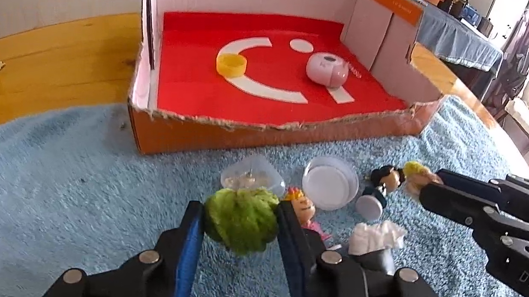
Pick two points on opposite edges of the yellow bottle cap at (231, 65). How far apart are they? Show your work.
True size ≈ 3.0 cm
Opposite edges: (216, 65), (246, 65)
Size in the image = 246 - 216 = 30 px
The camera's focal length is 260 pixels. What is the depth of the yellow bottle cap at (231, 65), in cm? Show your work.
Distance = focal length · true size / size in the image = 260 · 3.0 / 30 = 26.0 cm
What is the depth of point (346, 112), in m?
0.23
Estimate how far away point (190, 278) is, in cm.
8.1
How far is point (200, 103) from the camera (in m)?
0.22
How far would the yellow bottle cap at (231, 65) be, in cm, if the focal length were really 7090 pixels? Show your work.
Distance = focal length · true size / size in the image = 7090 · 3.0 / 30 = 709.0 cm
